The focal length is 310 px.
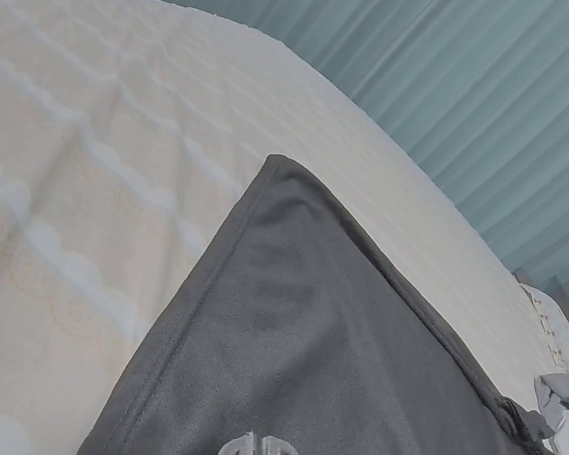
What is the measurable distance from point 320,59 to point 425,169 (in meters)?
0.73

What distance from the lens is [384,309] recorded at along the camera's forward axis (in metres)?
0.27

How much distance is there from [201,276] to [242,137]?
200mm

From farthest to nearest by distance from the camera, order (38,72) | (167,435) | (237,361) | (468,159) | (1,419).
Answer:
1. (468,159)
2. (38,72)
3. (237,361)
4. (167,435)
5. (1,419)

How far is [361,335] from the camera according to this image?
8.84 inches

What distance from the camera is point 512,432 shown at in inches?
11.58

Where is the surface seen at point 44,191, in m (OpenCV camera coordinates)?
(-0.129, -0.024, 0.143)

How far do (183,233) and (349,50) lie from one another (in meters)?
1.54

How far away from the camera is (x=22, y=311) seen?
10.1 centimetres

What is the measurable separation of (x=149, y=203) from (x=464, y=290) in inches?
21.15

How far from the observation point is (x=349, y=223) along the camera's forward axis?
1.055ft

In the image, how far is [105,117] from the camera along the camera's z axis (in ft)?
0.70

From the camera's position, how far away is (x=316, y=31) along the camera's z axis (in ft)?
4.67

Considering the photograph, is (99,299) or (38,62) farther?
(38,62)

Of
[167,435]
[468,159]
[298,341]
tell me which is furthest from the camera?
[468,159]

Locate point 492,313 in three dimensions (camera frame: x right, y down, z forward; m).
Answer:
(0.439, 0.162, 0.575)

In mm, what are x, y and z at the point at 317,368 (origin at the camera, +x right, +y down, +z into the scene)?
(21, 85, 177)

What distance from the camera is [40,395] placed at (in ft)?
0.28

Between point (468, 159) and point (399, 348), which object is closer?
point (399, 348)

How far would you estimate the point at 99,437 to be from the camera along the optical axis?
0.289 feet

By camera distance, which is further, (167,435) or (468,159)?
(468,159)

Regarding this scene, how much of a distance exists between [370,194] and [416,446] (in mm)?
366

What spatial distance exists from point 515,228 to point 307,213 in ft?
5.41
